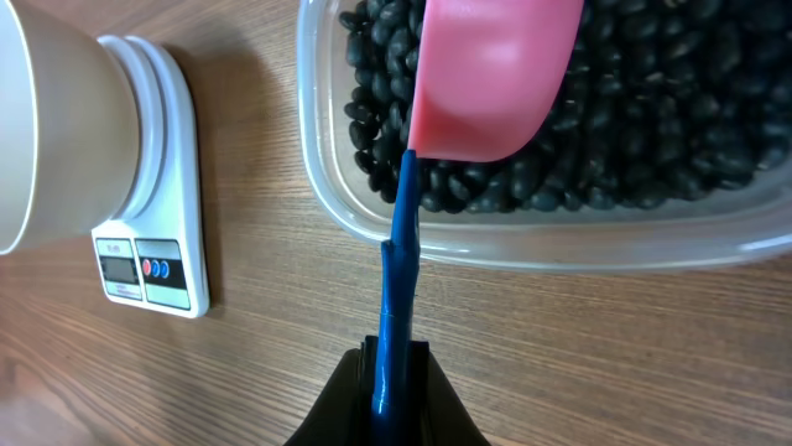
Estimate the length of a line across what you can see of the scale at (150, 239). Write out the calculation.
Actual size ≈ 21.3 cm
Edges: (131, 37), (154, 310)
Size in pixels = √((154 - 131)² + (310 - 37)²) = 274 px
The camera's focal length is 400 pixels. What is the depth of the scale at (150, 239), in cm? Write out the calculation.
Depth = focal length · actual size / size in pixels = 400 · 21.3 / 274 = 31.1 cm
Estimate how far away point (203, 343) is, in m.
0.32
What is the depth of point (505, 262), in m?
0.12
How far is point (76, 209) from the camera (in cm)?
25.0
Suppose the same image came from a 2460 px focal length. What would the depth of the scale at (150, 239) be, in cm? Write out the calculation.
Depth = focal length · actual size / size in pixels = 2460 · 21.3 / 274 = 191.2 cm
